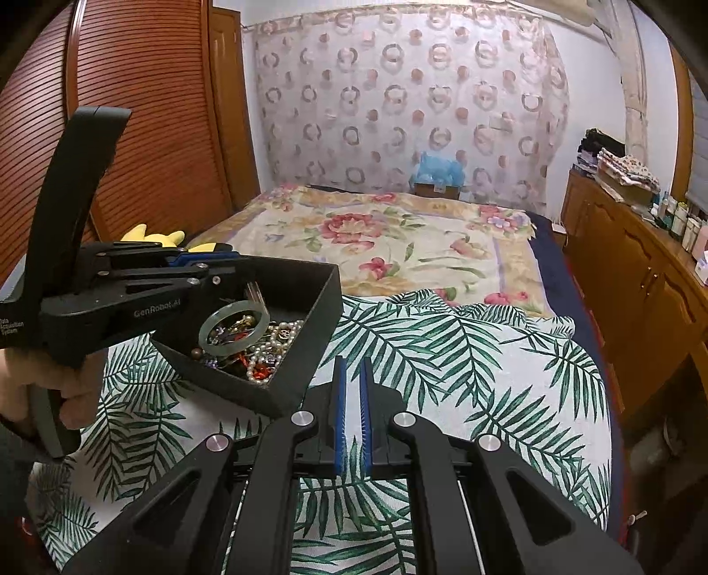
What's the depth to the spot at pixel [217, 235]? Roughly 38.7 inches.
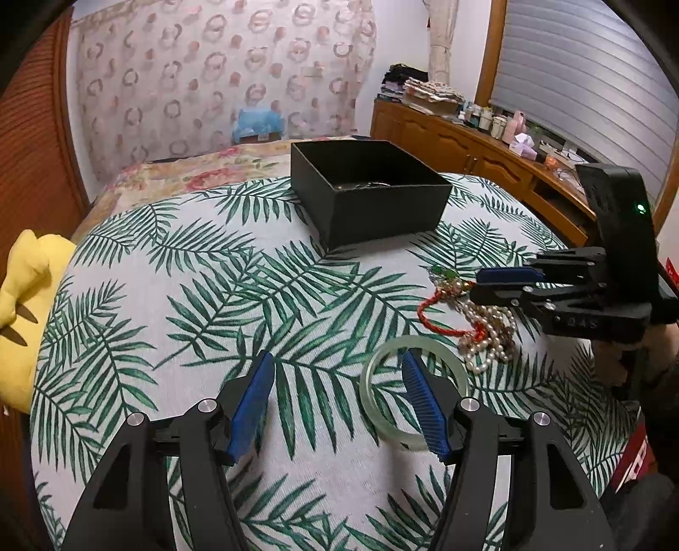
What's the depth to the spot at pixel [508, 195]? Roughly 15.4 inches.
